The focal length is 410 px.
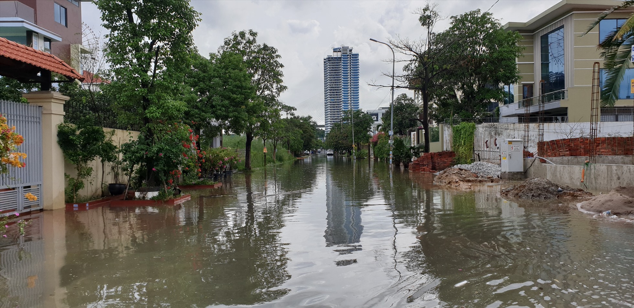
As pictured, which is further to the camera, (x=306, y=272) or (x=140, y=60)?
(x=140, y=60)

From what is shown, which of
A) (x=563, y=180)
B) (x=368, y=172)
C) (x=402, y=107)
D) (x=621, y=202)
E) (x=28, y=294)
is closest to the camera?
(x=28, y=294)

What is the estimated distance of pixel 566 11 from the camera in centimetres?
3475

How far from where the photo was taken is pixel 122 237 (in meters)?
8.14

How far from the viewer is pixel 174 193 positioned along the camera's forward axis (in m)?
14.2

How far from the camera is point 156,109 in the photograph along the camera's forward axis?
1313 centimetres

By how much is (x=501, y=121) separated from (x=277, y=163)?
86.7 feet

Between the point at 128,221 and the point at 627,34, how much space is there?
16.9 meters

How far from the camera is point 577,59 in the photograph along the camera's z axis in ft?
113

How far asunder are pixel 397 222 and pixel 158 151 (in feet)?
26.3

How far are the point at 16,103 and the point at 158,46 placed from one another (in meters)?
4.56

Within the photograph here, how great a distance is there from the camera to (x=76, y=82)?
56.9 feet

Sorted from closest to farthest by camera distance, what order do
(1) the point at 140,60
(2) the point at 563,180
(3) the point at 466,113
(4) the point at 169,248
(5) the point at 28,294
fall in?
(5) the point at 28,294
(4) the point at 169,248
(1) the point at 140,60
(2) the point at 563,180
(3) the point at 466,113

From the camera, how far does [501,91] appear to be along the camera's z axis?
120 ft

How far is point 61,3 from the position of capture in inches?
1340

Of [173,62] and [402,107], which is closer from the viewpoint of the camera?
[173,62]

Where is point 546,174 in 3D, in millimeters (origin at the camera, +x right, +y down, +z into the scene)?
(9754, 874, 17594)

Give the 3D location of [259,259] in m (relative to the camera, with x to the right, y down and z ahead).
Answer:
(-0.90, 1.64, 6.44)

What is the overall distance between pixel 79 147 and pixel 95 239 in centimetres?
566

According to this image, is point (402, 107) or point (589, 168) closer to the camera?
point (589, 168)

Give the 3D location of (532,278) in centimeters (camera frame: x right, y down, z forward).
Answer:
(275, 159, 527)

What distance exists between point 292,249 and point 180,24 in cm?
938

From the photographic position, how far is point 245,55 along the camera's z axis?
30562 millimetres
